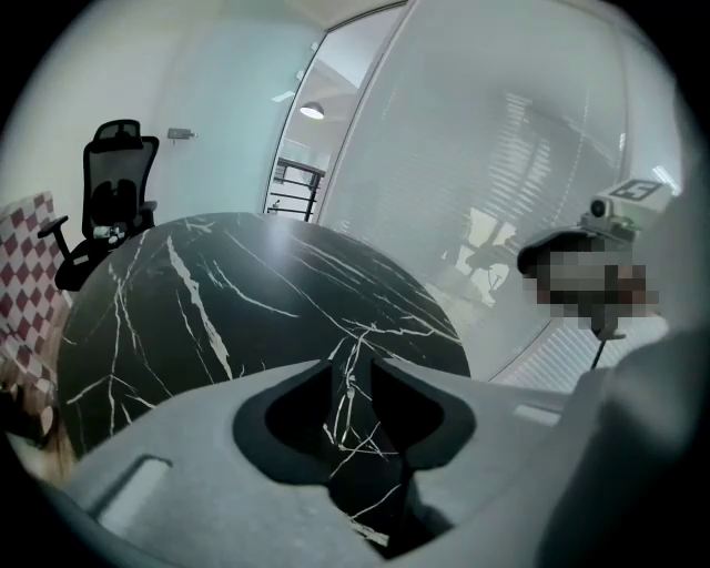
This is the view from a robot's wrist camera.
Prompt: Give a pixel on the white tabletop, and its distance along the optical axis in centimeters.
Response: white tabletop not found

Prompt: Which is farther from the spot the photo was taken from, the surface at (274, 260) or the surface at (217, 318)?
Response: the surface at (274, 260)

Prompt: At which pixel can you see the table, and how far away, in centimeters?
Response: (222, 311), 20.2 cm

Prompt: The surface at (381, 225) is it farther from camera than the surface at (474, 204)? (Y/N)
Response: Y

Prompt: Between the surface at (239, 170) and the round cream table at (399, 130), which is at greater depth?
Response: round cream table not found

